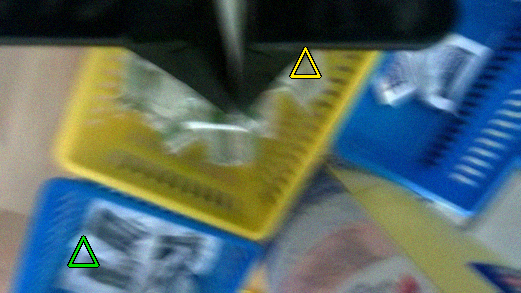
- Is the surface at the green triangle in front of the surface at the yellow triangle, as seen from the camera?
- No
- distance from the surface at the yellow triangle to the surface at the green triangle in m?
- Best guess: 0.178 m.
